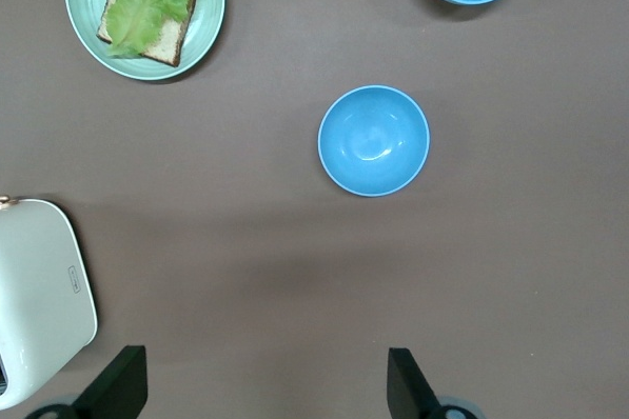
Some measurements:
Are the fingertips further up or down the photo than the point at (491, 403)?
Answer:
up
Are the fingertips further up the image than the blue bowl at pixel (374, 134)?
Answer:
no
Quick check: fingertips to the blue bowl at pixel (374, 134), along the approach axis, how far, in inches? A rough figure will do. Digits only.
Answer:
15
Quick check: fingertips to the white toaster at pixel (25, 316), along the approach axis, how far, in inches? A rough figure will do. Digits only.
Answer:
11
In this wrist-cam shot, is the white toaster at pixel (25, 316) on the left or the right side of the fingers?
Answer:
left
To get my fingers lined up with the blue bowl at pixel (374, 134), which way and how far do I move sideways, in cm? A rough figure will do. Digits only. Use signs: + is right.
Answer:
+11
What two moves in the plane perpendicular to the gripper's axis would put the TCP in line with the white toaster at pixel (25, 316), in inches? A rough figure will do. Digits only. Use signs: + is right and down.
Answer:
-12, +4
